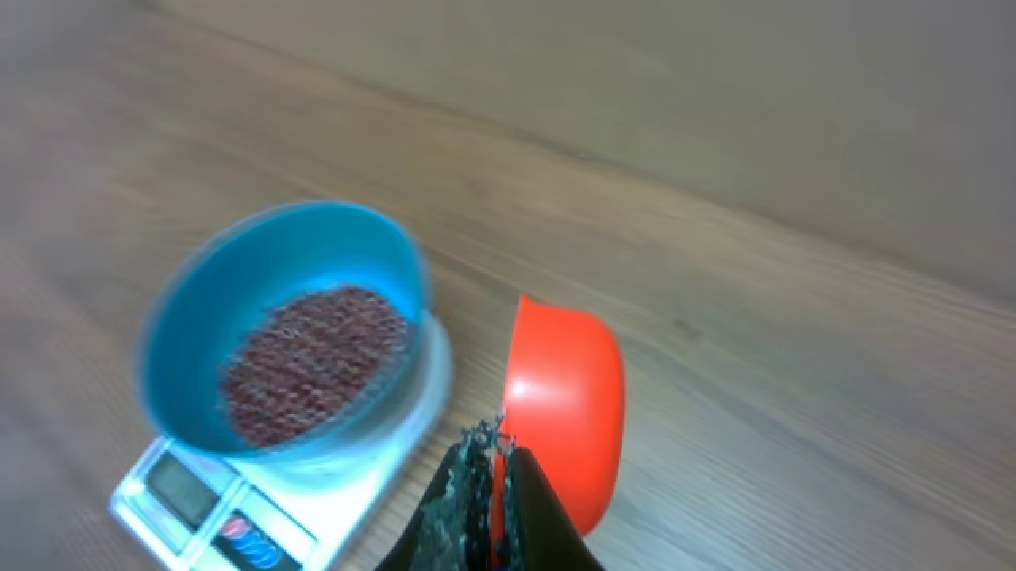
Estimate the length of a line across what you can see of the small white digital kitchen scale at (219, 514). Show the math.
Physical size ≈ 19.9 cm
Opposite edges: (144, 547), (441, 413)
Size in pixels = sqrt((441 - 144)^2 + (547 - 413)^2) = 326 px
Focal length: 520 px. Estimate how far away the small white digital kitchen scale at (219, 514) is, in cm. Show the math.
Depth = focal length * physical size / size in pixels = 520 * 19.9 / 326 = 31.7 cm
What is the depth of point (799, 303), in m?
0.37
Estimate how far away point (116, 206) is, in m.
0.54
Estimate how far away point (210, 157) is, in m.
0.57
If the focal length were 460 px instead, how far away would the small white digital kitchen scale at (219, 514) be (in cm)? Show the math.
Depth = focal length * physical size / size in pixels = 460 * 19.9 / 326 = 28.1 cm
